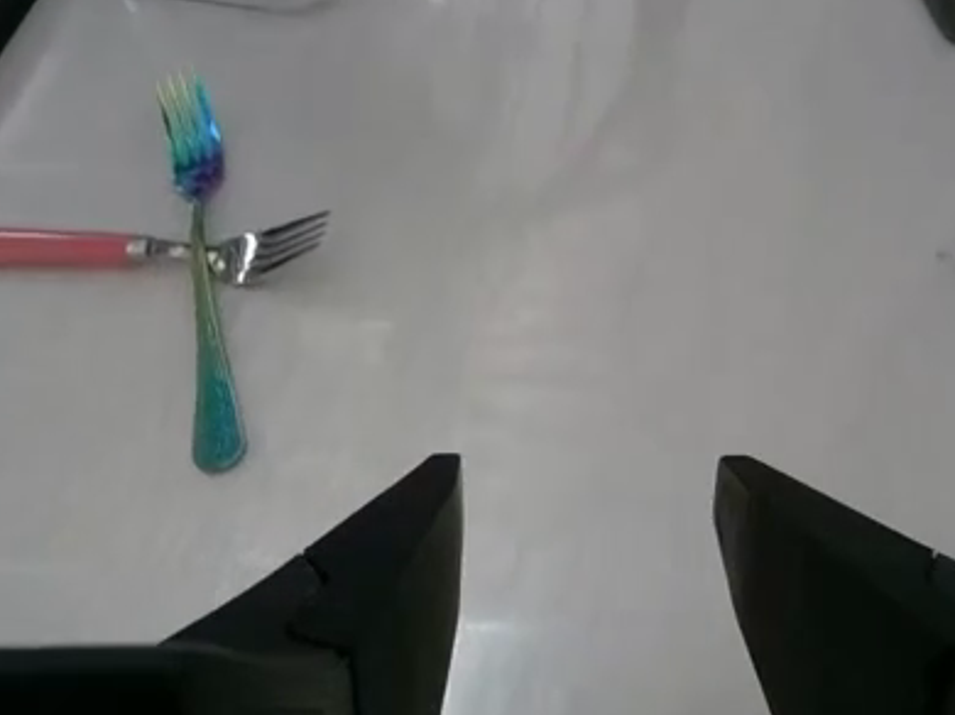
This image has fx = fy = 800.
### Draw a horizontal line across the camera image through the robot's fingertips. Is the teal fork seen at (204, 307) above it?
Yes.

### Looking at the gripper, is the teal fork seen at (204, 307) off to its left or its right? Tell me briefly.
left

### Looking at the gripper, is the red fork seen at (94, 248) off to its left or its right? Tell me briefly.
left

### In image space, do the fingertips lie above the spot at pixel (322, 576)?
Yes.

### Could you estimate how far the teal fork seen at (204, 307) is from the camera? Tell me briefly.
About 29.4 cm.

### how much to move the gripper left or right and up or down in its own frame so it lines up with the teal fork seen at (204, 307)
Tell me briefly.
You'd move 12.7 cm left and 3.0 cm down.

